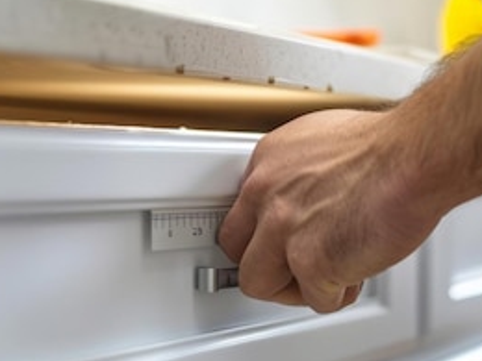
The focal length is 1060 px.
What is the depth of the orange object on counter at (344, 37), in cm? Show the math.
Edge pixels: (305, 33), (380, 33)
Physical size ≈ 6.9 cm
Size in the image = 380 − 305 = 75 px
Depth = focal length × physical size / size in the image = 1060 × 6.9 / 75 = 97.5 cm
